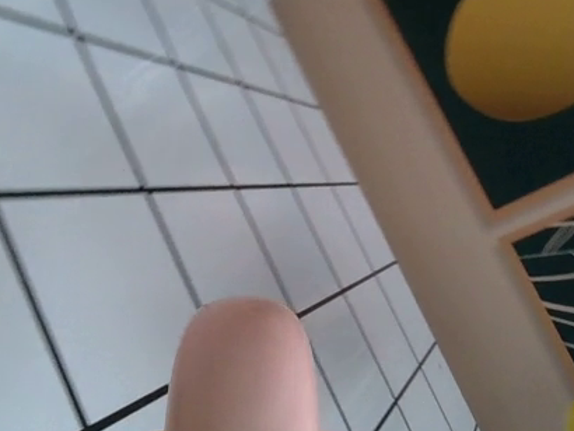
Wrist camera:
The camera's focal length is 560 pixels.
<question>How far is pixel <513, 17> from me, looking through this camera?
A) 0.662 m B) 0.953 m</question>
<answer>A</answer>
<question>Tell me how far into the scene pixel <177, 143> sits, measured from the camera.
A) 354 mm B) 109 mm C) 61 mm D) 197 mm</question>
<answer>A</answer>
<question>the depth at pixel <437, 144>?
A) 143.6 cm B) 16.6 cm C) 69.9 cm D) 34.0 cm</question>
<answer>C</answer>
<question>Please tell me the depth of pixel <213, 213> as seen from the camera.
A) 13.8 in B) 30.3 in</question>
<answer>A</answer>
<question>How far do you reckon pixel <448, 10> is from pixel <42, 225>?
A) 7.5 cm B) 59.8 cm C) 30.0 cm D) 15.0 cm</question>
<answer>B</answer>
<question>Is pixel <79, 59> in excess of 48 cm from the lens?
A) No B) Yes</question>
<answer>A</answer>
